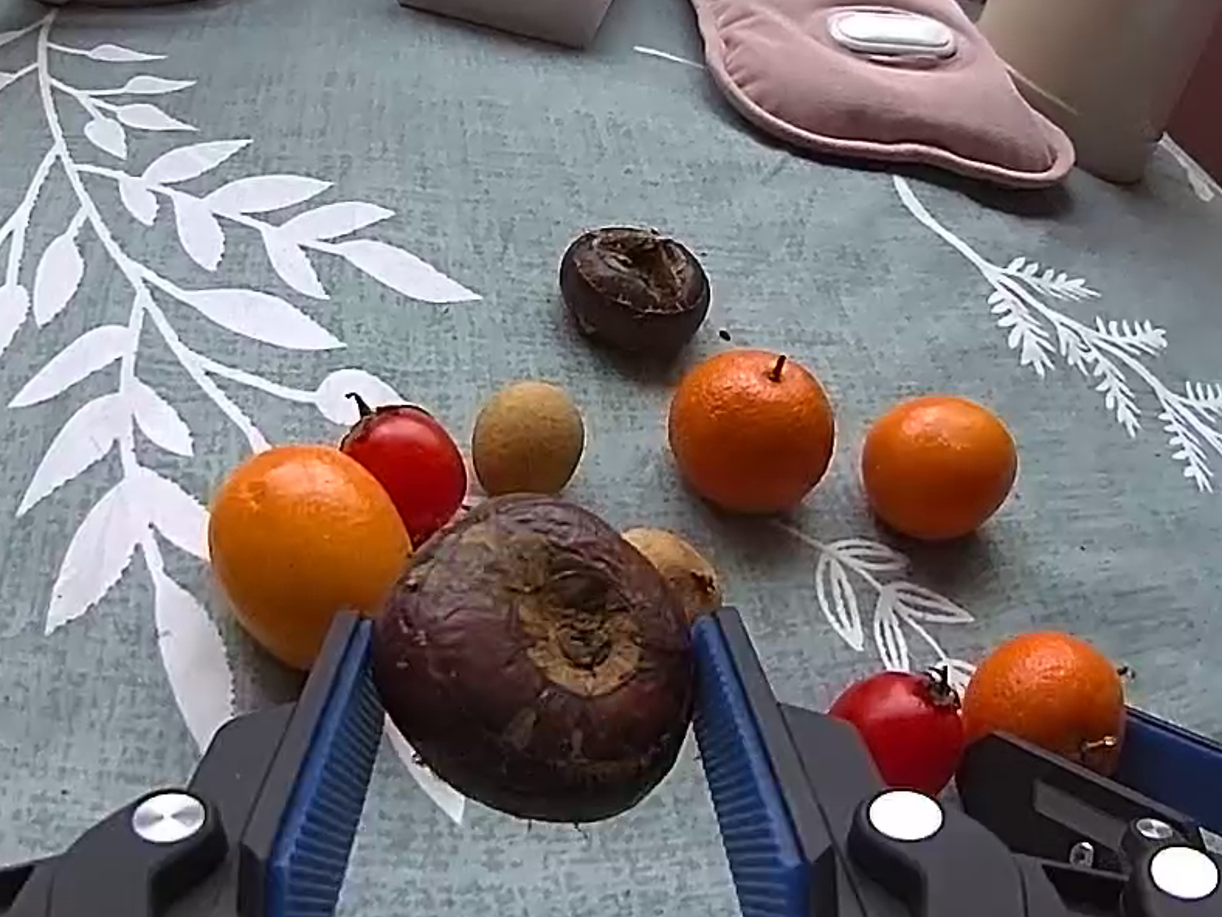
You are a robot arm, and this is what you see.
**Question:** If you stuck a marker halfway between the dark brown oval fruit seen at (532, 652) and the large orange seen at (309, 540), which side of the marker would the dark brown oval fruit seen at (532, 652) be on, right or left?
**Answer:** Right.

**Question:** Applying a synthetic depth-of-field filter focused right near the lens, which would lose less detail, the large orange seen at (309, 540) or the dark brown oval fruit seen at (532, 652)?
**Answer:** The dark brown oval fruit.

**Question:** Sweeping the large orange seen at (309, 540) closer to the red tomato seen at (912, 728): fingers go on which side of the large orange seen at (309, 540), right or left, in the camera view?
**Answer:** Left.

**Question:** When the dark brown oval fruit seen at (532, 652) and the red tomato seen at (912, 728) are slid together sideways, which edge of the dark brown oval fruit seen at (532, 652) makes contact, right or left?
**Answer:** Right.

